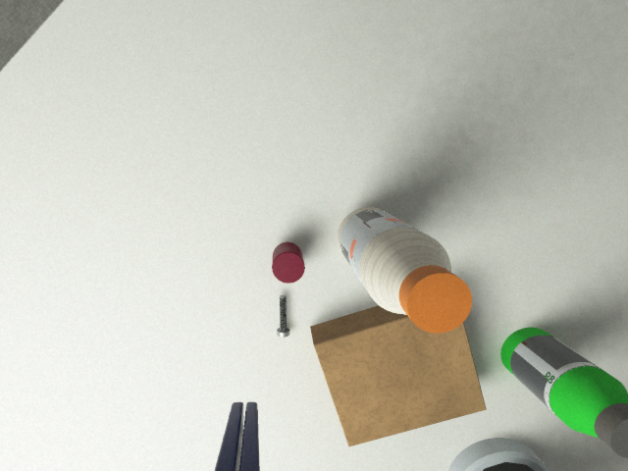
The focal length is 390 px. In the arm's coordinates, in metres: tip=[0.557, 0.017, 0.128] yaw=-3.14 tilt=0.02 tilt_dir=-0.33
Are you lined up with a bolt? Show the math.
Bolt: pixel (283, 318)
Spot straight below the gripper: (264, 254)
Gap right in the picture ≈ 0.015 m
Gap up in the picture ≈ -0.055 m
Picture right, in the arm's axes = (cos(yaw), sin(yaw)) = (cos(-3.14), sin(-3.14)) = (-1.000, -0.002)
Picture up, in the arm's axes = (-sin(yaw), cos(yaw)) = (0.002, -1.000)
Move = gap right × picture right + gap up × picture up = 0.015 × (-1.000, -0.002) + (-0.055) × (0.002, -1.000) = (-0.015, 0.055) m
New position = tip + move = (0.557, 0.017) + (-0.015, 0.055) = (0.542, 0.072) m
Length of the move = √((-0.015)² + 0.055²) = 0.057 m
Lined up (within 0.02 m)? 0.057 ≥ 0.02, so no
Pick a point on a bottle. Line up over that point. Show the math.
Bottle: pixel (404, 270)
Spot straight below the gripper: (264, 254)
Gap right in the picture ≈ 0.077 m
Gap up in the picture ≈ 0.025 m (measured parallel to the ground, though from here the point appears below the landing spot)
Picture right, in the arm's axes = (cos(yaw), sin(yaw)) = (cos(-3.14), sin(-3.14)) = (-1.000, -0.002)
Picture up, in the arm's axes = (-sin(yaw), cos(yaw)) = (0.002, -1.000)
Move = gap right × picture right + gap up × picture up = 0.077 × (-1.000, -0.002) + 0.025 × (0.002, -1.000) = (-0.077, -0.025) m
New position = tip + move = (0.557, 0.017) + (-0.077, -0.025) = (0.480, -0.008) m
Length of the move = √((-0.077)² + (-0.025)²) = 0.081 m
Lined up to begin with (within 0.02 m)? 0.081 ≥ 0.02, so no
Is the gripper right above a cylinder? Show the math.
Cylinder: pixel (287, 263)
Spot straight below the gripper: (264, 254)
Gap right in the picture ≈ 0.019 m
Gap up in the picture ≈ 0.002 m
Picture right, in the arm's axes = (cos(yaw), sin(yaw)) = (cos(-3.14), sin(-3.14)) = (-1.000, -0.002)
Picture up, in the arm's axes = (-sin(yaw), cos(yaw)) = (0.002, -1.000)
Move = gap right × picture right + gap up × picture up = 0.019 × (-1.000, -0.002) + 0.002 × (0.002, -1.000) = (-0.019, -0.002) m
New position = tip + move = (0.557, 0.017) + (-0.019, -0.002) = (0.538, 0.015) m
Length of the move = √((-0.019)² + (-0.002)²) = 0.019 m
Lined up (within 0.02 m)? 0.019 < 0.02, so yes
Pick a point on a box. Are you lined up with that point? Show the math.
Box: pixel (394, 374)
Spot straight below the gripper: (264, 254)
Gap right in the picture ≈ 0.105 m
Gap up in the picture ≈ -0.092 m
Picture right, in the arm's axes = (cos(yaw), sin(yaw)) = (cos(-3.14), sin(-3.14)) = (-1.000, -0.002)
Picture up, in the arm's axes = (-sin(yaw), cos(yaw)) = (0.002, -1.000)
Move = gap right × picture right + gap up × picture up = 0.105 × (-1.000, -0.002) + (-0.092) × (0.002, -1.000) = (-0.105, 0.092) m
New position = tip + move = (0.557, 0.017) + (-0.105, 0.092) = (0.452, 0.109) m
Length of the move = √((-0.105)² + 0.092²) = 0.140 m
Lined up (within 0.02 m)? 0.140 ≥ 0.02, so no
